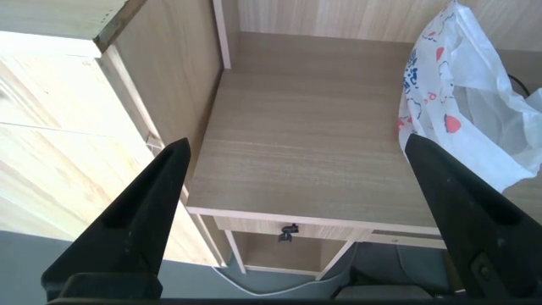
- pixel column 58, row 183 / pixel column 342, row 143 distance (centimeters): 52.4
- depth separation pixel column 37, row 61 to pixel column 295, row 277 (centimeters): 75.9
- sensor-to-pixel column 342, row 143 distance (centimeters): 50.2
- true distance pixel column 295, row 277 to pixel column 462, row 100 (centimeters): 77.7
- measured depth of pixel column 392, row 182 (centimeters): 46.1
